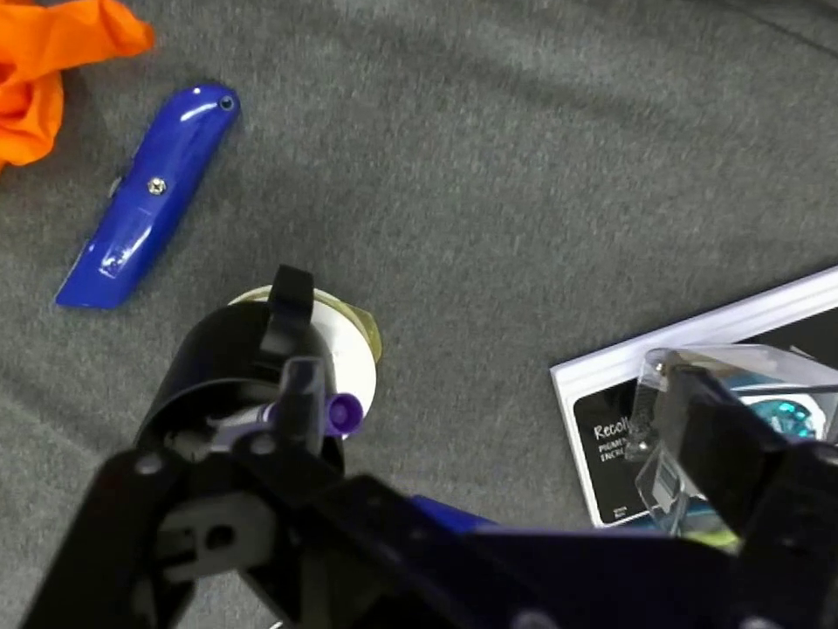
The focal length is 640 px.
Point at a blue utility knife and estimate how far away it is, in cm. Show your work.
Pixel: (148, 205)
Edges: (91, 308), (213, 83)
Apparent size = √((213 - 91)² + (308 - 83)²) = 256 px
Real size ≈ 13.4 cm
Depth = focal length × real size / apparent size = 640 × 13.4 / 256 = 33.5 cm
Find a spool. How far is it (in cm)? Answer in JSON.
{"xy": [355, 353], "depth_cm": 35.0}
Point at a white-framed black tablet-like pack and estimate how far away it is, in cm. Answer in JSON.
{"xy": [713, 336], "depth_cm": 39.5}
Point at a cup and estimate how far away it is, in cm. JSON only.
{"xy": [196, 349], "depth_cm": 27.0}
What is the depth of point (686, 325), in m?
0.392
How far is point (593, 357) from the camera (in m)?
0.389
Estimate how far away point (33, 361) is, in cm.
35.9
